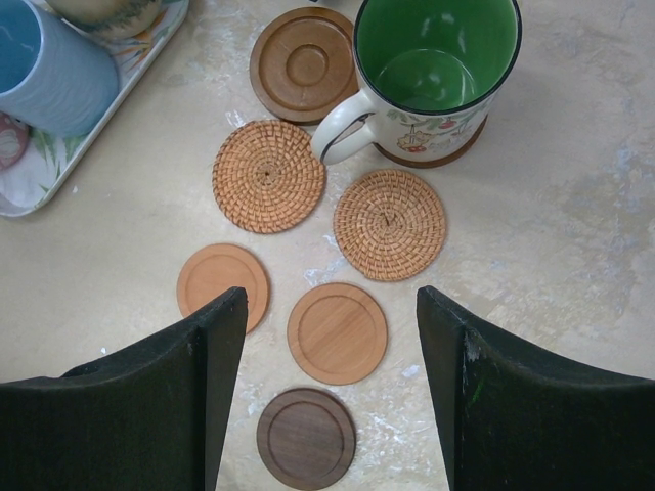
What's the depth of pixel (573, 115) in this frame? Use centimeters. 34.5 centimeters
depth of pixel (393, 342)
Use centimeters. 35.6 centimeters
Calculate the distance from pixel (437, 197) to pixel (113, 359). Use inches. 12.1 inches
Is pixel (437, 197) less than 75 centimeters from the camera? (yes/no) yes
